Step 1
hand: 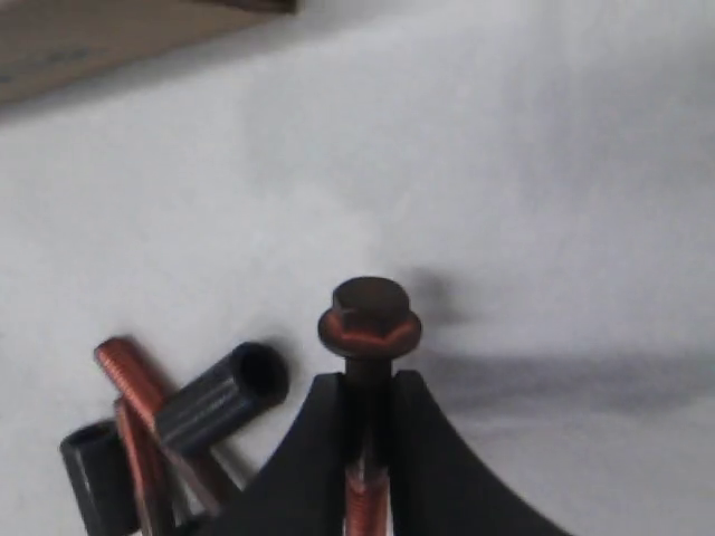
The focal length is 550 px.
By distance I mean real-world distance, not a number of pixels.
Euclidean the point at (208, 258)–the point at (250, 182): 1.0 in
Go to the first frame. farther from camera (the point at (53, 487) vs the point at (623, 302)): The point at (53, 487)
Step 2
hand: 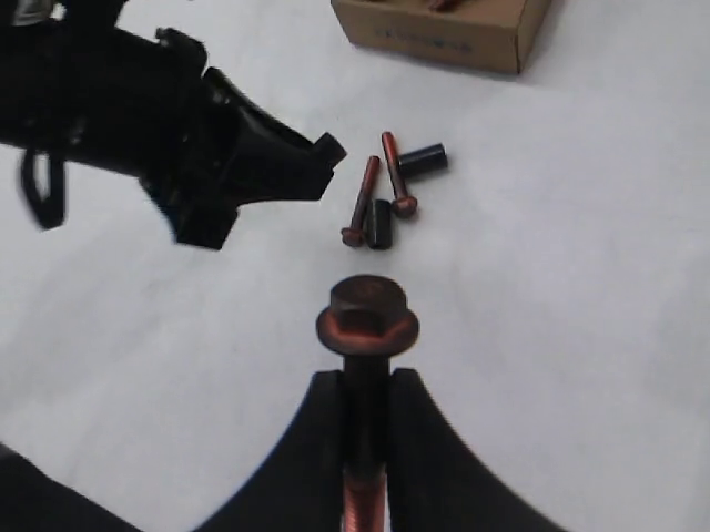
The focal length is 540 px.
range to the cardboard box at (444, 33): 15.2 in
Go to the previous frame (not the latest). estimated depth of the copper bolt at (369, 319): 3.8 in
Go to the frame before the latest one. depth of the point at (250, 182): 5.1 in
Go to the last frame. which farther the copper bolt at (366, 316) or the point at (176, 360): The point at (176, 360)
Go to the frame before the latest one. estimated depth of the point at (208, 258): 5.6 in
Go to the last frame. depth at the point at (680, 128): 14.0 in
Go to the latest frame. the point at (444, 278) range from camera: 14.6 in
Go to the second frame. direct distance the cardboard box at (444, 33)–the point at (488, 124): 2.8 in
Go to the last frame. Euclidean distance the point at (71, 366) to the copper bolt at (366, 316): 16.5 in
